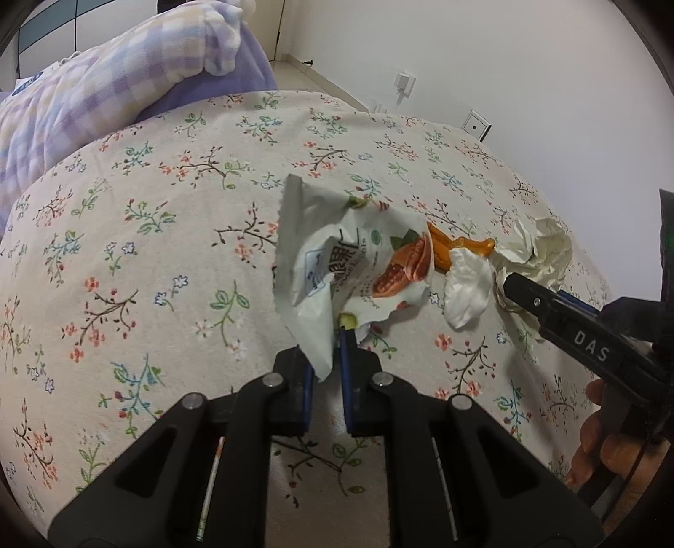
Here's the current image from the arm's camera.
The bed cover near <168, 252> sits 0.13 meters from the camera.
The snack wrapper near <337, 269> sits 0.10 meters from the camera.
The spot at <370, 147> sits 0.26 meters from the camera.
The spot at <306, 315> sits 0.09 meters from the camera.
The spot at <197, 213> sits 0.15 meters from the camera.
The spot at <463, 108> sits 0.62 meters from the camera.
